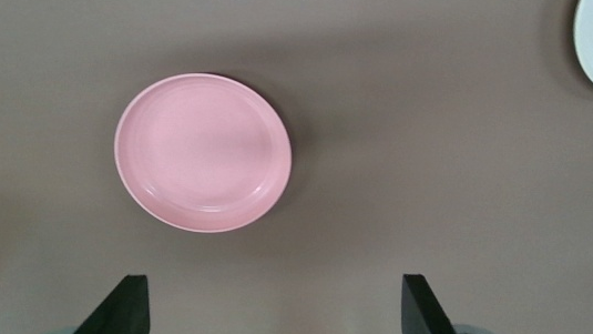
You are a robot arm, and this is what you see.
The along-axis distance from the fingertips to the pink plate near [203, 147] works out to 0.342 m.
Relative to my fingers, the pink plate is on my left.
